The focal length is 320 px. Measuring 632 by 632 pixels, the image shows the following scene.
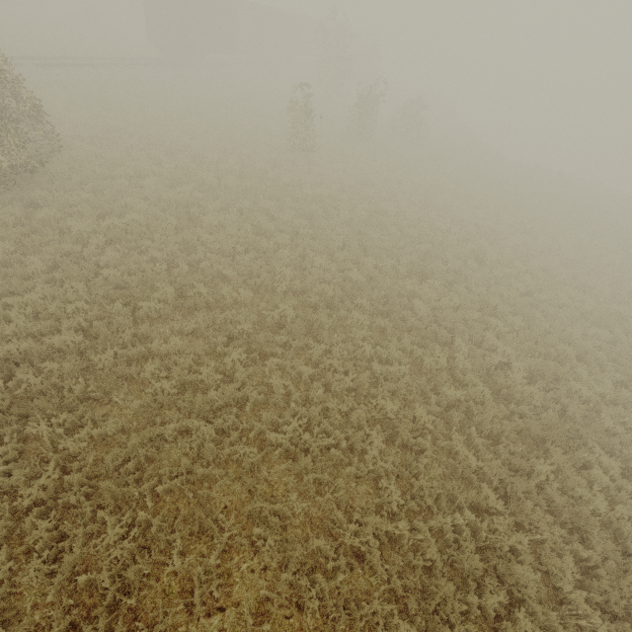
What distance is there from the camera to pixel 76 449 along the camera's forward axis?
225 inches

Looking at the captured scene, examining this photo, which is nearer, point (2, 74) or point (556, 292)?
point (2, 74)

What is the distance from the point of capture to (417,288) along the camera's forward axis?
36.7ft

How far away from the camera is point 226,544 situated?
210 inches

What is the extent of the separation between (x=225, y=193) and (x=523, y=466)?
13816 millimetres

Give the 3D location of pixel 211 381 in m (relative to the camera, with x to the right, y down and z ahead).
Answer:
(-2.39, 1.51, 7.24)

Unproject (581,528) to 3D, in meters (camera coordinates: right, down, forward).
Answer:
(5.51, 4.42, 6.57)

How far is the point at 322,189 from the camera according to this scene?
15039 millimetres

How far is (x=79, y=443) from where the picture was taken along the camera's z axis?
18.9 ft

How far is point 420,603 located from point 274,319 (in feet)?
21.6

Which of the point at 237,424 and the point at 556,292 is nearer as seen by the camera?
the point at 237,424

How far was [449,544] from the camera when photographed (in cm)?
594

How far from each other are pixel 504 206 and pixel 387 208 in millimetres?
9538

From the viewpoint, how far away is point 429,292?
1111 cm

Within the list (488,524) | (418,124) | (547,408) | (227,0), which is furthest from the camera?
(227,0)

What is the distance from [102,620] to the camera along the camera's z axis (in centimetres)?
422

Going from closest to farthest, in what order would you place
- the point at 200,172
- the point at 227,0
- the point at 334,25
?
1. the point at 200,172
2. the point at 227,0
3. the point at 334,25

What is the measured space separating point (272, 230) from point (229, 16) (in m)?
29.7

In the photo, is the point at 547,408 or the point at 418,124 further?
the point at 418,124

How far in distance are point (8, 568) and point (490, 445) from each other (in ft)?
30.1

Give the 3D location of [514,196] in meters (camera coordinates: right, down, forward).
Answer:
(13.98, -8.43, 22.20)

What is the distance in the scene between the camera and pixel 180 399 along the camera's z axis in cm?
685
